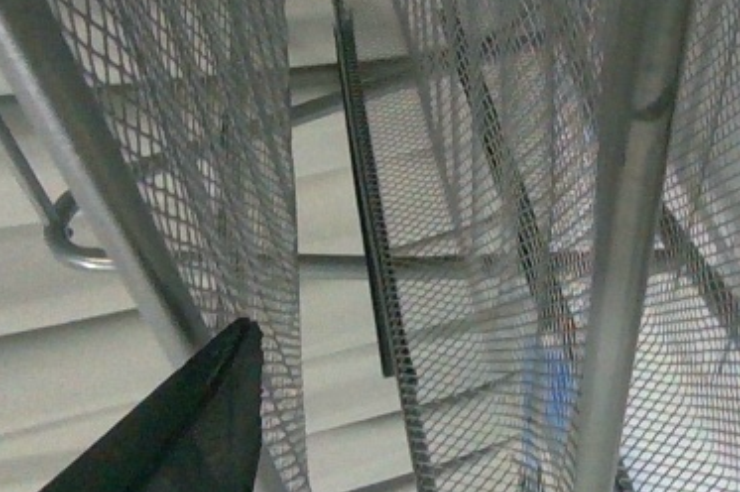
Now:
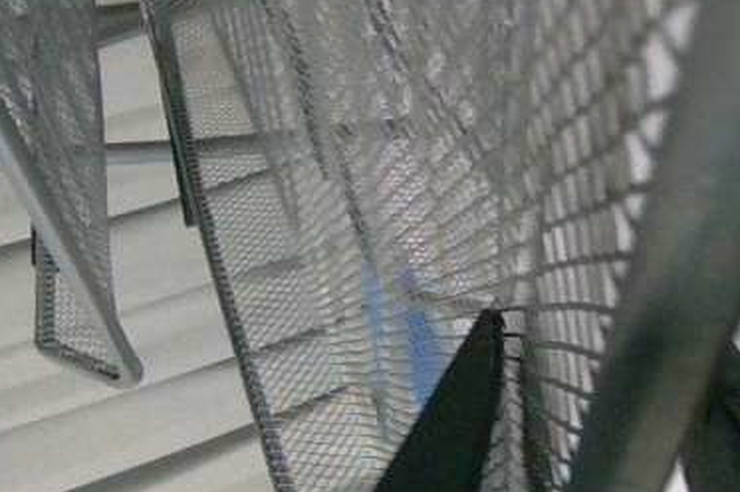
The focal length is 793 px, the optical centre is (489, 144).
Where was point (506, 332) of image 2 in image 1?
moved
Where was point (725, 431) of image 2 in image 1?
on the gripper
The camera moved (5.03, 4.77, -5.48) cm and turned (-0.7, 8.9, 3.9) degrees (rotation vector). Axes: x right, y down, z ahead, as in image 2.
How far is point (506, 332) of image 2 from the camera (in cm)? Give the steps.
Same point in image 1: it moved, so can't triangulate
Estimated depth ≈ 10.3 cm
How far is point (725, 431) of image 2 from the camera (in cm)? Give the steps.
Same point in image 1: it moves with the camera, so can't triangulate
Estimated depth ≈ 7.8 cm
